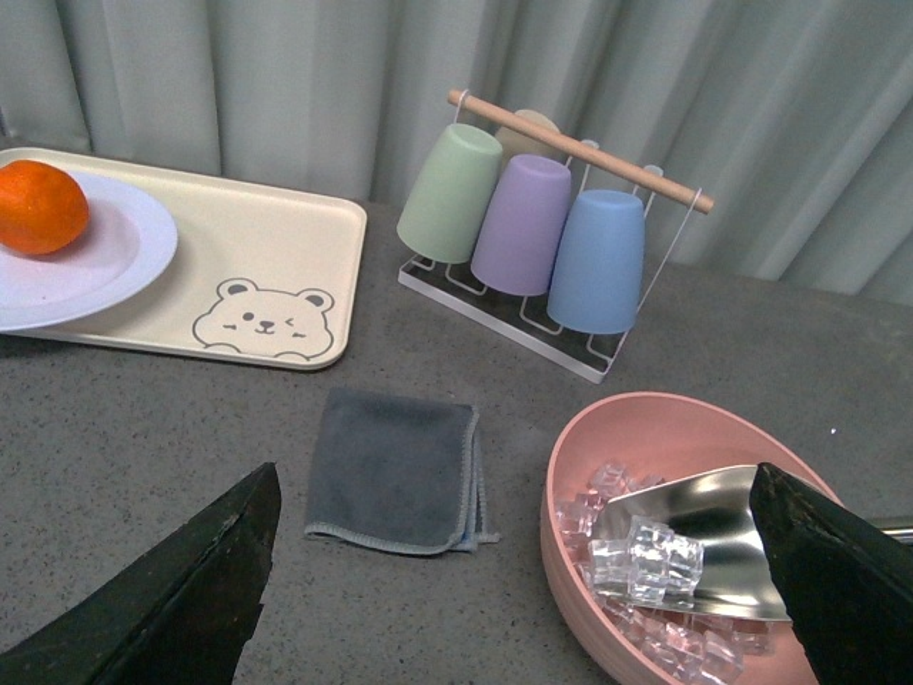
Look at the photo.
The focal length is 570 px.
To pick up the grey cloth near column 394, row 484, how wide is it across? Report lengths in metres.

It measures about 0.123 metres.

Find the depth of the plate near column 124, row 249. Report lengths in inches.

The plate near column 124, row 249 sits about 20.7 inches away.

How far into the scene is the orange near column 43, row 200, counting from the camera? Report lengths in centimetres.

Its depth is about 46.7 centimetres.

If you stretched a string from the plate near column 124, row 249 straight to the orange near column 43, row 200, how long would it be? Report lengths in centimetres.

About 7.4 centimetres.

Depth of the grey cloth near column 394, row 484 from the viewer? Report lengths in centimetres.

Its depth is about 40.2 centimetres.

